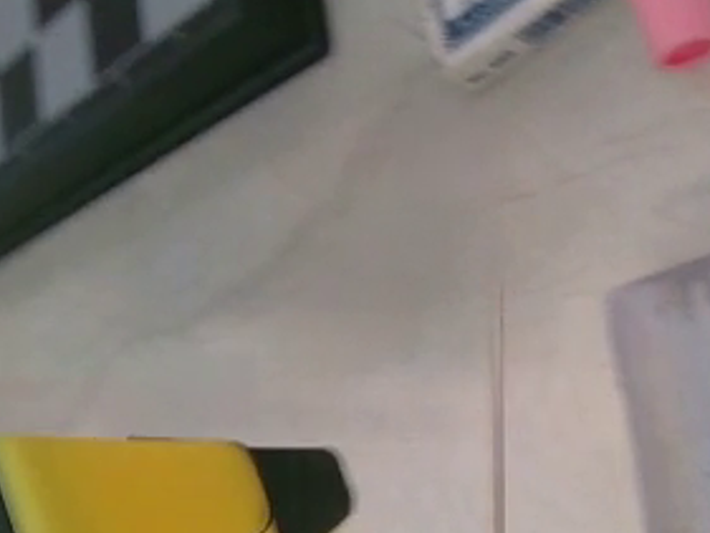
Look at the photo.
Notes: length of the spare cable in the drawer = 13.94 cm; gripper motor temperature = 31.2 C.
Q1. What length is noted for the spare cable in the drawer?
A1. The spare cable is noted as 13.94 cm long.

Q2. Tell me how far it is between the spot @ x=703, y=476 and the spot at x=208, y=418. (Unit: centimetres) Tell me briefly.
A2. Close to 25.8 cm.

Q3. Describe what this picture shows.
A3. A blurry view of a pale, marbled surface with a checkered board with a dark edge, a yellow and black object, a white and blue item, a pink item and a greyish item around its edges.

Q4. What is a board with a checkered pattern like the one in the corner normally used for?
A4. It is normally used for playing games such as chess or checkers.

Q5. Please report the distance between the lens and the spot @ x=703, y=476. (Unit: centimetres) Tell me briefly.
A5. 20.7 cm.

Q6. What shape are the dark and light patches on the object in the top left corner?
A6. They are squares, arranged in a checkered pattern.

